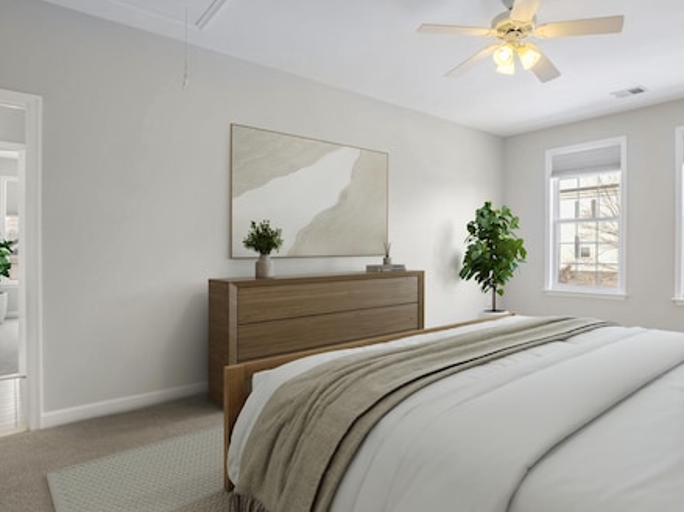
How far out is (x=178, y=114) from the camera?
3.54 metres

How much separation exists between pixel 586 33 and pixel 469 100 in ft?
7.11

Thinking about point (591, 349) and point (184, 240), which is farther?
point (184, 240)

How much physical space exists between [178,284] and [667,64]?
417cm

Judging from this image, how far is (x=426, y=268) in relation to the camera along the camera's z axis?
507 centimetres

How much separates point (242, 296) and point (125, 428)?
1.05m

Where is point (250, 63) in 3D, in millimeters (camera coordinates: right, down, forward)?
(-722, -1566, 3833)

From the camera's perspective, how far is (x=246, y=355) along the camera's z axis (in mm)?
3338

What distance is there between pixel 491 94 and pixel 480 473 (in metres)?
3.94

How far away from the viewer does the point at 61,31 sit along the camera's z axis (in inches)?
123

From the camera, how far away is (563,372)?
1658mm

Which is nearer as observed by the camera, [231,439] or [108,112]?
[231,439]

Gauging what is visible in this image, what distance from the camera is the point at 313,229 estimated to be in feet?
13.8

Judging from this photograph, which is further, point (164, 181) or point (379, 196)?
point (379, 196)

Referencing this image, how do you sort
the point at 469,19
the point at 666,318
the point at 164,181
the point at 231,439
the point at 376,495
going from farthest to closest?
the point at 666,318
the point at 164,181
the point at 469,19
the point at 231,439
the point at 376,495

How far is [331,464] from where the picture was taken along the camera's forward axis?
4.61 feet

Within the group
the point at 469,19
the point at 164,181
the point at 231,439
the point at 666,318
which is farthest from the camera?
the point at 666,318

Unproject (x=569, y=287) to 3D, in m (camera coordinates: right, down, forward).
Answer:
(2.69, 0.37, 5.15)

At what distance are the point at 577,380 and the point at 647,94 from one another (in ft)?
12.3

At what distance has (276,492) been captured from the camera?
1.55 meters

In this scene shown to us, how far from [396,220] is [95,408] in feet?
9.87

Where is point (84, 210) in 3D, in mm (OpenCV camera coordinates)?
(-1643, -296, 3220)

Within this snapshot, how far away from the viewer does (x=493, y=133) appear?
5.64m
